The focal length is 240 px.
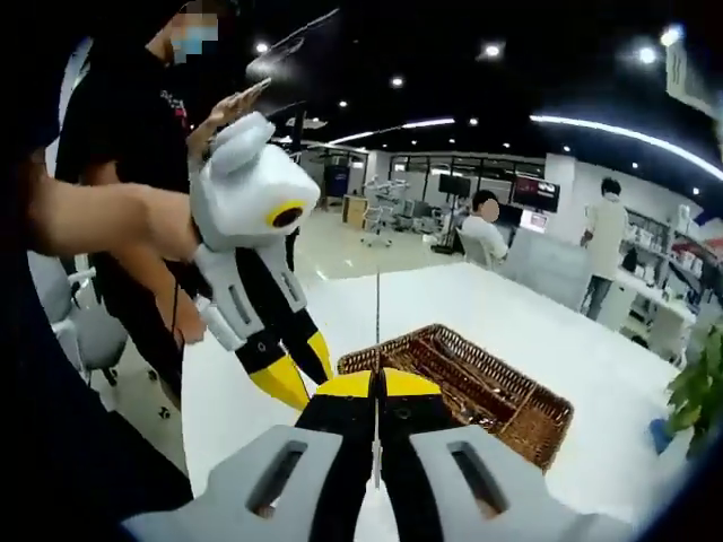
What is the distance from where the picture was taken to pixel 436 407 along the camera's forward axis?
7.5cm

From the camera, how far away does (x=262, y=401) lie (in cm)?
18.2

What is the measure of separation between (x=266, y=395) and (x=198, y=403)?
7.7 centimetres

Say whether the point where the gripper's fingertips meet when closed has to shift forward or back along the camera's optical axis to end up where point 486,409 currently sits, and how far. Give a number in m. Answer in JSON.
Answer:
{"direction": "forward", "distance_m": 0.076}

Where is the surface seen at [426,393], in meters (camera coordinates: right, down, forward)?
(0.021, 0.052, 0.085)

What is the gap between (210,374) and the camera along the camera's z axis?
185 mm

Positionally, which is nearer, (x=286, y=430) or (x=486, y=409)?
(x=286, y=430)

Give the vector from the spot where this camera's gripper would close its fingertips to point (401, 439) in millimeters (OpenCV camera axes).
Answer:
(-3, -2, -69)

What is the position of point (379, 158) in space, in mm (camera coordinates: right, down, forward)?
(77, -1533, 3207)

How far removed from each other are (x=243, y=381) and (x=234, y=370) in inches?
0.61

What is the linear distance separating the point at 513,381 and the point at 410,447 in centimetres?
23.4

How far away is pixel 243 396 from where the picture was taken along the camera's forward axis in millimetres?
180

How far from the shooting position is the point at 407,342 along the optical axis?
0.269 meters

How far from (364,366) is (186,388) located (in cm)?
19.8

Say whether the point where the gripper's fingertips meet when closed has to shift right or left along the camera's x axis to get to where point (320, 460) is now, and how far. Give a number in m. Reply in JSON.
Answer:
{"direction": "left", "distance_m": 0.025}

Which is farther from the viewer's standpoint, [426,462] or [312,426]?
[312,426]

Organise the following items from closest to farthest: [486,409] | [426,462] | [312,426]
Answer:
1. [426,462]
2. [312,426]
3. [486,409]

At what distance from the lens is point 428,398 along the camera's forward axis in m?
0.081

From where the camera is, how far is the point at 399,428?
64 mm

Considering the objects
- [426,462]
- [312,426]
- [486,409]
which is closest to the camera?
[426,462]

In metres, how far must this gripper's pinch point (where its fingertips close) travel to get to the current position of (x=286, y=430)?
0.081

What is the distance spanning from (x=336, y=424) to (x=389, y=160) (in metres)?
3.613

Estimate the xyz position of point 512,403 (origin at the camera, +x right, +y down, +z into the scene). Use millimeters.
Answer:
(154, 154, 198)

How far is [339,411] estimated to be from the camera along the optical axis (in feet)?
0.244

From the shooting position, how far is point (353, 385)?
9.2 centimetres
